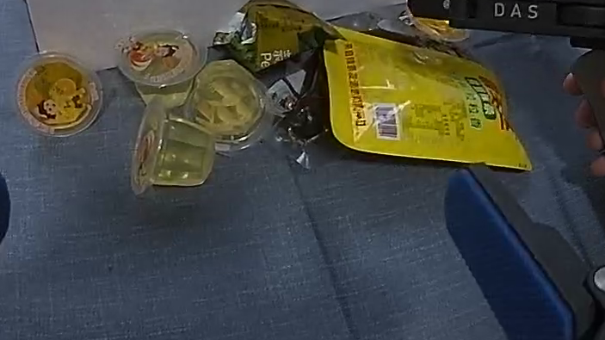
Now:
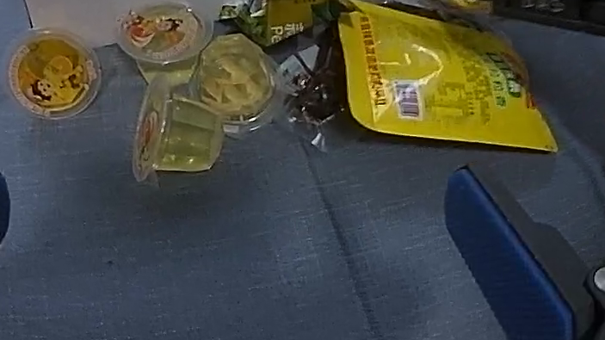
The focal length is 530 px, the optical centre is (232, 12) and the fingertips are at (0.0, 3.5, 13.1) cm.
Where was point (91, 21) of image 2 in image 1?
[93, 45]
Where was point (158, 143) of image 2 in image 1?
[155, 159]
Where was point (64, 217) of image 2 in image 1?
[69, 227]
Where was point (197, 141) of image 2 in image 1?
[191, 158]
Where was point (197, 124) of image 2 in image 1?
[191, 142]
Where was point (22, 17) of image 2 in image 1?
[29, 41]
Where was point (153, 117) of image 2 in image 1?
[151, 136]
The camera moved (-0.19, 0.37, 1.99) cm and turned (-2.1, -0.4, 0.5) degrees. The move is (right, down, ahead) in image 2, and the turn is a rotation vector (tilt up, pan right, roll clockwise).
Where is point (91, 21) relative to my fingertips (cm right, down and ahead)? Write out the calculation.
Match in image 1: (93, 45)
Lens distortion: small
Without the rotation = (93, 45) rotated by (2.1, 0.4, -0.5) degrees = (97, 27)
Shift in x = 97 - 91 = 6 px, too small to triangulate
Depth by eye ~ 26.5 cm
Right of the camera ~ -7.2 cm
Down from the camera ~ 0.4 cm
From the fingertips = (right, down, depth) - fingertips = (-7.2, 0.4, 26.5) - (0.0, 3.5, 13.1) = (-7.2, -3.1, 13.4) cm
Between the fingers? no
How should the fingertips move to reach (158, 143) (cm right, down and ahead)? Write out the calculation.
Match in image 1: (155, 159)
Lens distortion: small
Without the rotation = (155, 159) rotated by (2.1, 0.4, -0.5) degrees = (161, 139)
Shift in y = 139 - 143 = -4 px, too small to triangulate
Depth by eye ~ 20.6 cm
Right of the camera = (x - centre x) * depth / focal length = (158 - 232) * 20.6 / 530 = -2.9 cm
Down from the camera = (y - centre y) * depth / focal length = (143 - 12) * 20.6 / 530 = 5.1 cm
From the fingertips = (right, down, depth) - fingertips = (-2.9, 5.1, 20.6) - (0.0, 3.5, 13.1) = (-2.9, 1.6, 7.5) cm
Between the fingers? no
